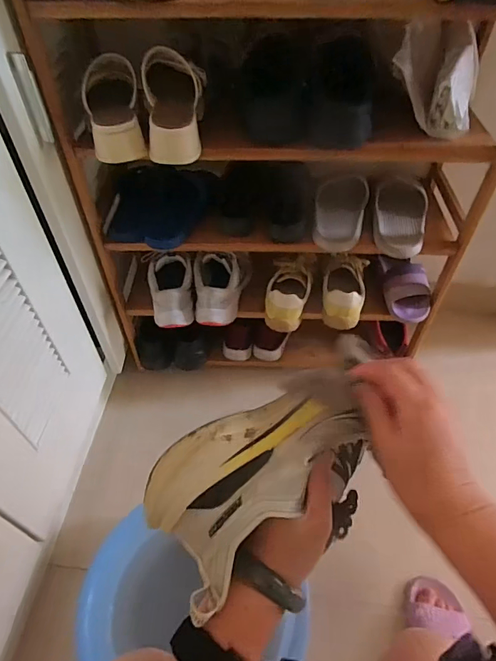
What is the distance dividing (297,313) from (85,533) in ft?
2.130

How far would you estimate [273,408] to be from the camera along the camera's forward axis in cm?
37.3

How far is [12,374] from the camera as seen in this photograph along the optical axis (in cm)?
63.1

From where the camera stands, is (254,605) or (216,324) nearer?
(254,605)

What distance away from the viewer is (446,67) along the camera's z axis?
0.634 meters

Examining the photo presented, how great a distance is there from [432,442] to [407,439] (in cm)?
1.7

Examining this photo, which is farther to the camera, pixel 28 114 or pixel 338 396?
pixel 28 114

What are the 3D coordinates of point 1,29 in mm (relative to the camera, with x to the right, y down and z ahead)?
(-295, -360, 509)

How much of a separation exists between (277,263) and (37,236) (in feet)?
1.582

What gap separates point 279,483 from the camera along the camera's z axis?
0.320 metres

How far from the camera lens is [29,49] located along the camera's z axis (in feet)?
1.816

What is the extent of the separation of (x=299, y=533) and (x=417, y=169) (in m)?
0.825

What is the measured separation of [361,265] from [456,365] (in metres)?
0.529

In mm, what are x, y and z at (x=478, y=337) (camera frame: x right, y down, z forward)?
(670, 19, 1236)

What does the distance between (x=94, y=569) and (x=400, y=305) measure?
2.492ft

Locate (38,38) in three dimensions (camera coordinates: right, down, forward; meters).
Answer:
(-0.272, -0.380, 0.553)

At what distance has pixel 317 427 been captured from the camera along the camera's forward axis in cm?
34.8

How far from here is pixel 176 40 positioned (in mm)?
775

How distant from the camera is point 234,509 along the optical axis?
31.3 centimetres

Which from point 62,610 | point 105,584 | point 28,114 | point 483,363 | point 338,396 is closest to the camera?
point 338,396

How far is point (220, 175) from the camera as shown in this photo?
853 mm

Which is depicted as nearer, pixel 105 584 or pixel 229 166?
pixel 105 584

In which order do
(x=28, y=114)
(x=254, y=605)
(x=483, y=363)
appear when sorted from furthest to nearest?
(x=483, y=363) → (x=28, y=114) → (x=254, y=605)
